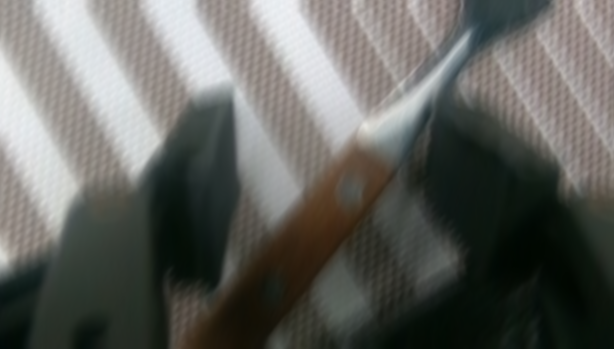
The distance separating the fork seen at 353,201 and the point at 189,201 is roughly 4 centimeters.
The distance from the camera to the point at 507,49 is 11 centimeters.
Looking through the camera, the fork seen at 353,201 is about 9 centimeters away.
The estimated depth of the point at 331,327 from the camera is 11 centimeters.
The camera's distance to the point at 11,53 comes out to 11 centimeters.
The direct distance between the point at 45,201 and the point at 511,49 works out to 12 centimeters.
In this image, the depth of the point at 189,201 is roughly 7 centimeters.
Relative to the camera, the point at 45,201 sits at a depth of 11 centimeters.
